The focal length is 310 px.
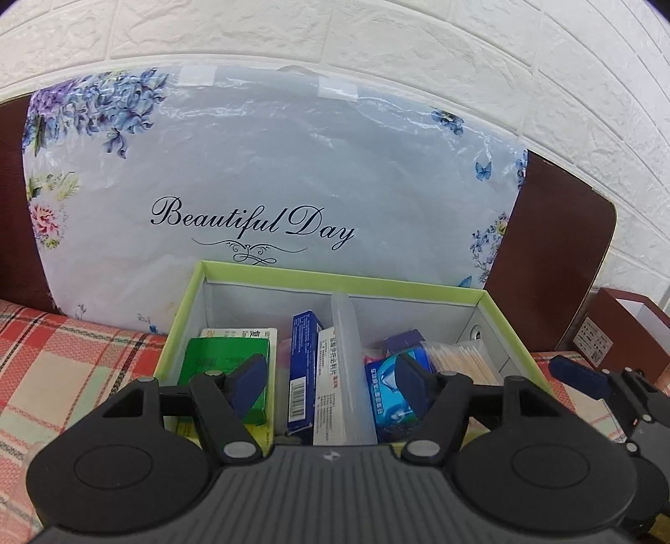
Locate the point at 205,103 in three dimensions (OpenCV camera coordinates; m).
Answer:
(-0.092, -0.133, 0.188)

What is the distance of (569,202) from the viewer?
26.2cm

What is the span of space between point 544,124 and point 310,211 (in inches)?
10.33

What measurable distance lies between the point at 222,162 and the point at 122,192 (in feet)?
0.307

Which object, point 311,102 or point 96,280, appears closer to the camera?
point 311,102

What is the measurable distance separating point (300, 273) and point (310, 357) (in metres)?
0.072

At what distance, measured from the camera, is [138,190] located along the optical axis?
21.3 cm

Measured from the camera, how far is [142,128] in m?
0.187

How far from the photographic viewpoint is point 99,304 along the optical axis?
268 mm

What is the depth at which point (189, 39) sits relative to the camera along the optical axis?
0.570ft

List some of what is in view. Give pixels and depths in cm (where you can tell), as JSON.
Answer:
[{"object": "blue carton", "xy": [302, 377], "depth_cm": 21.5}, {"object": "green carton", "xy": [217, 360], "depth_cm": 19.9}, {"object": "blue packet", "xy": [387, 395], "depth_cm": 20.6}, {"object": "white medicine box", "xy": [329, 394], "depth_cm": 19.8}, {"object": "plaid cloth", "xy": [63, 368]}, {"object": "light-green open box", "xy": [335, 278], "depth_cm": 26.7}]

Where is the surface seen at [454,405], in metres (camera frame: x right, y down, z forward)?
(0.035, 0.034, 0.078)

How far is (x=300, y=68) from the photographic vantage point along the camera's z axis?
19.7 centimetres

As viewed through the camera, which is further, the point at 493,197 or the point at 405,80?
the point at 493,197

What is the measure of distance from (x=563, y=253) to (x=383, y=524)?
1.245ft

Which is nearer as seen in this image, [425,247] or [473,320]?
[425,247]

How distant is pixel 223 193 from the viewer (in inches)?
8.94

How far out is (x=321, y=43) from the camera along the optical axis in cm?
19.2
